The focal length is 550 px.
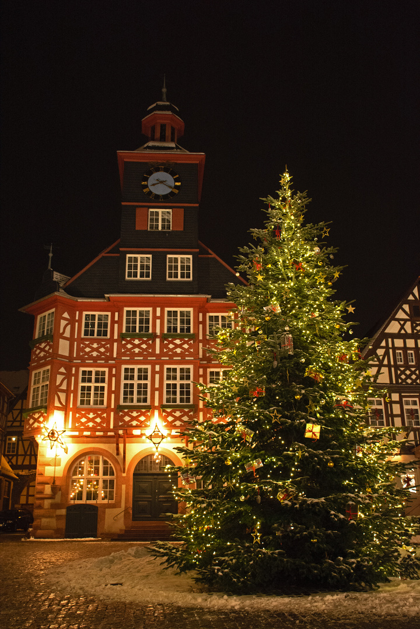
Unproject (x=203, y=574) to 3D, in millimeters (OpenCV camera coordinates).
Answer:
(-113, 4824, 10172)

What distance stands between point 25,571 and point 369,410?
8621 mm

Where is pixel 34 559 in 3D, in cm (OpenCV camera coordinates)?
(-474, 663, 1480)

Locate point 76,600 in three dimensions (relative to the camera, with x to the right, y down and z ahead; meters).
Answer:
(-2.25, 4.84, 9.27)

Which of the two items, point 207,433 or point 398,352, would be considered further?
point 398,352

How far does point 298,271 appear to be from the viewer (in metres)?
12.6

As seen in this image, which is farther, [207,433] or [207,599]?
[207,433]

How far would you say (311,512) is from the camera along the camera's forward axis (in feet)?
31.7

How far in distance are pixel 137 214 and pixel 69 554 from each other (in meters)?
16.1

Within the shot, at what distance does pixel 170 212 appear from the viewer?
26906 mm

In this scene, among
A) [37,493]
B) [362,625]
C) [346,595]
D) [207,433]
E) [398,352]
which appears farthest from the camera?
[398,352]

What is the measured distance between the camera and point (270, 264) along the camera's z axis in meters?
12.7

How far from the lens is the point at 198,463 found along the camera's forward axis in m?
11.1

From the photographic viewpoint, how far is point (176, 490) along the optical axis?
1162 cm

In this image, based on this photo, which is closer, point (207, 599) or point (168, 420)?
point (207, 599)

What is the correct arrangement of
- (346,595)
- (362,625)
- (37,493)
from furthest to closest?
(37,493)
(346,595)
(362,625)

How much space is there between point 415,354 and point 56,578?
2266 cm

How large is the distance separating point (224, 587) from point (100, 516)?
1442 cm

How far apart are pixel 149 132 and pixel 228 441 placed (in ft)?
78.6

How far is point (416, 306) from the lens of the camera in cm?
2961

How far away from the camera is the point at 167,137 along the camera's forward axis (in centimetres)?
2975

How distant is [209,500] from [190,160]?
2061 cm

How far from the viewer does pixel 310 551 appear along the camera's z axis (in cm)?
970
